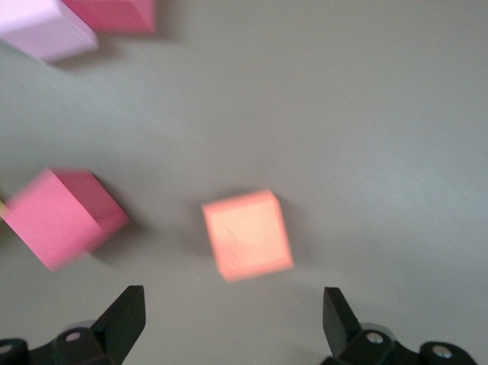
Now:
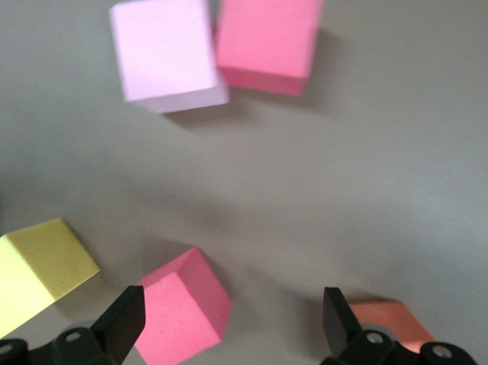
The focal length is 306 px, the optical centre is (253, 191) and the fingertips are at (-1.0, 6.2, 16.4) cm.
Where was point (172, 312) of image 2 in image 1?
[55, 208]
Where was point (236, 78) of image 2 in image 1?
[88, 16]
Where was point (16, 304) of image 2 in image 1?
out of view
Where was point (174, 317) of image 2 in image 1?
[57, 213]
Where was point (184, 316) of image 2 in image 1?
[67, 212]
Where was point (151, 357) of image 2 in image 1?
[37, 245]
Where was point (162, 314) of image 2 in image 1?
[46, 210]
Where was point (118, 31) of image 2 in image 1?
out of view
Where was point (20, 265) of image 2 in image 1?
out of view
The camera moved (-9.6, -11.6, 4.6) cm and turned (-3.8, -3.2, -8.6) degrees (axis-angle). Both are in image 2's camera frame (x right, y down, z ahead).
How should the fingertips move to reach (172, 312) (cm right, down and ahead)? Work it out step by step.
Match in image 1: (55, 208)
Lens distortion: small
Corrected for the turn = (55, 208) rotated by (3.8, 3.2, 8.6) degrees = (79, 160)
Parallax in y = 160 − 312 = -152 px
Pixels from centre = 160 − 191 = -31 px
Depth = (focal length × move down − pixels from centre × move ahead) / parallax = (306 × (-11.6) − (-31) × 4.6) / (-152) = (-3549.6 − (-142.6)) / (-152) = -3407 / (-152) = 22.4 cm
Right of the camera = (x − centre x) × depth / focal length = (172 − 253) × 22.4 / 306 = -5.9 cm
Down from the camera = (y − centre y) × depth / focal length = (312 − 191) × 22.4 / 306 = 8.9 cm
Offset = (right, down, depth) − fingertips = (-5.9, 8.9, 22.4) − (-1.0, 6.2, 16.4) = (-4.9, 2.7, 6.0) cm
Between the fingers? no
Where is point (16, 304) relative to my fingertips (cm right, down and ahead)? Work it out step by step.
Match in image 1: out of view, so can't triangulate
Estimated depth ≈ 22.1 cm
Right of the camera ≈ -17.3 cm
Down from the camera ≈ 8.3 cm
Offset = (right, down, depth) − fingertips = (-17.3, 8.3, 22.1) − (-1.0, 6.2, 16.4) = (-16.3, 2.1, 5.7) cm
Between the fingers? no
